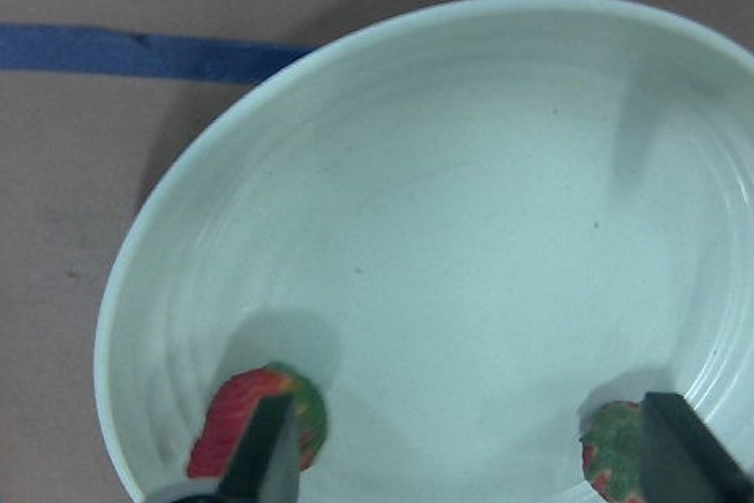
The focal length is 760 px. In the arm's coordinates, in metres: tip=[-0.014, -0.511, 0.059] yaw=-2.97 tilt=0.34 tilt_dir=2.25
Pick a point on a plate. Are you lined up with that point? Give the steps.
Plate: at (501, 216)
Spot straight below the gripper: (428, 298)
Gap right in the picture ~ 0.019 m
Gap up in the picture ~ 0.022 m
Picture right, in the arm's axes = (cos(yaw), sin(yaw)) = (cos(-2.97), sin(-2.97)) = (-0.985, -0.171)
Picture up, in the arm's axes = (-sin(yaw), cos(yaw)) = (0.171, -0.985)
Move = gap right * picture right + gap up * picture up = 0.019 * (-0.985, -0.171) + 0.022 * (0.171, -0.985) = (-0.015, -0.025) m
New position = tip + move = (-0.014, -0.511) + (-0.015, -0.025) = (-0.029, -0.536) m
Length of the move = sqrt((-0.015)**2 + (-0.025)**2) = 0.029 m
Lined up (within 0.02 m)? 0.029 >= 0.02, so no
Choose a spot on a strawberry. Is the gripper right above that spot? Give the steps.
Strawberry: at (608, 440)
Spot straight below the gripper: (428, 298)
Gap right in the picture ~ 0.050 m
Gap up in the picture ~ -0.048 m
Picture right, in the arm's axes = (cos(yaw), sin(yaw)) = (cos(-2.97), sin(-2.97)) = (-0.985, -0.171)
Picture up, in the arm's axes = (-sin(yaw), cos(yaw)) = (0.171, -0.985)
Move = gap right * picture right + gap up * picture up = 0.050 * (-0.985, -0.171) + (-0.048) * (0.171, -0.985) = (-0.057, 0.039) m
New position = tip + move = (-0.014, -0.511) + (-0.057, 0.039) = (-0.071, -0.472) m
Length of the move = sqrt((-0.057)**2 + 0.039**2) = 0.069 m
Lined up (within 0.02 m)? 0.069 >= 0.02, so no
